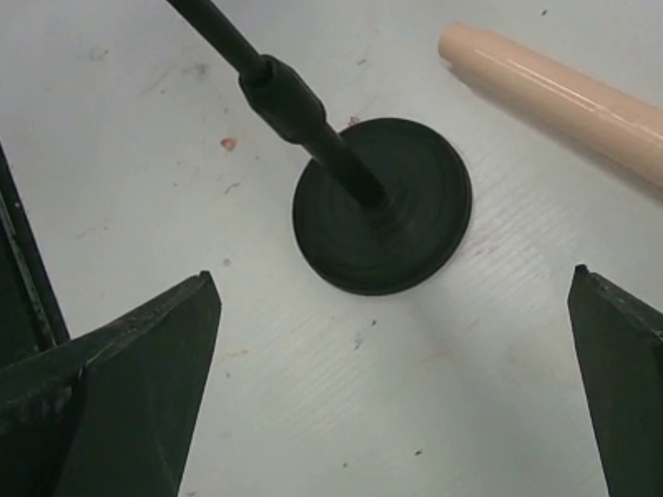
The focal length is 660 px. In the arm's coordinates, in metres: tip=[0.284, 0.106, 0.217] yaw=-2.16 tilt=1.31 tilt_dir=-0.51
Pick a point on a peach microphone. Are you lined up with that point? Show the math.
Peach microphone: at (632, 143)
Spot straight below the gripper: (521, 402)
Gap right in the image: about 0.070 m
Gap up in the image: about 0.119 m
Image right, in the arm's axes = (cos(yaw), sin(yaw)) = (cos(-2.16), sin(-2.16)) = (-0.556, -0.831)
Image up, in the arm's axes = (-sin(yaw), cos(yaw)) = (0.831, -0.556)
Move = gap right * image right + gap up * image up = 0.070 * (-0.556, -0.831) + 0.119 * (0.831, -0.556) = (0.060, -0.124) m
Target = tip + move = (0.284, 0.106) + (0.060, -0.124) = (0.344, -0.018) m
Length of the move = sqrt(0.060^2 + (-0.124)^2) = 0.138 m
Lined up (within 0.02 m)? 0.138 >= 0.02, so no
